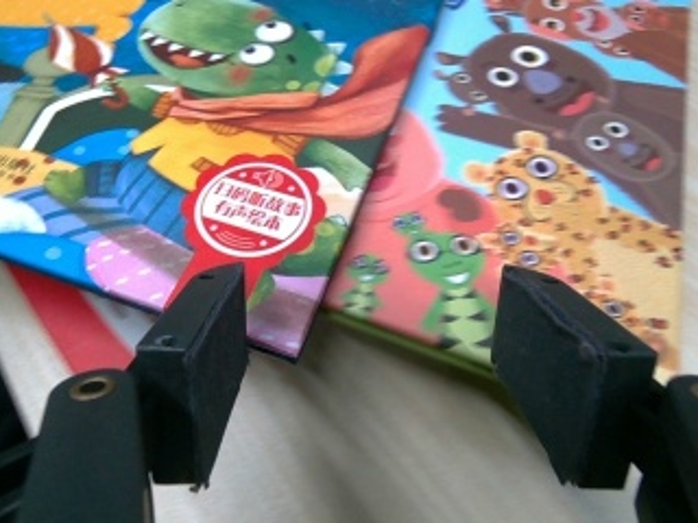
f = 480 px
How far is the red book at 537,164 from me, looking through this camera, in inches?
~5.6 inches

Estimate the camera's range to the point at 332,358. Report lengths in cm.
~14.2 centimetres

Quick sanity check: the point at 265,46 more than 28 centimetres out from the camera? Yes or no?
No

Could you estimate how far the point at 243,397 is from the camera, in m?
~0.136 metres

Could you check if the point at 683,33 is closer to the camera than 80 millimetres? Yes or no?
No

